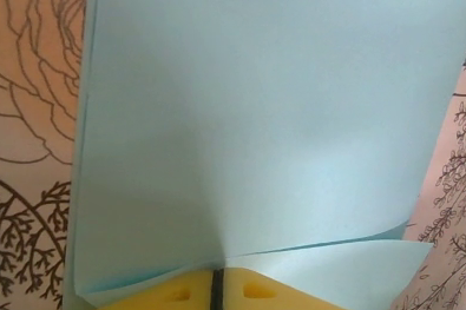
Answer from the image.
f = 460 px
Question: Tell me the sideways offset of the paper at pixel (281, 8) relative to the end effector. I need it in cm. A rough figure will do.
Answer: right by 1 centimetre

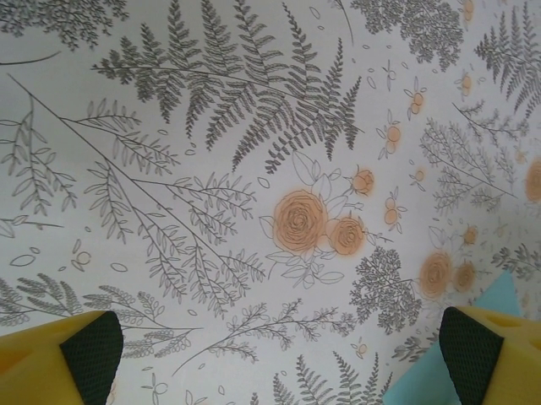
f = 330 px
Question: Tell me the sideways offset of the blue paper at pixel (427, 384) relative to the end effector. I need it in cm. A rough figure will do.
Answer: right by 13 centimetres

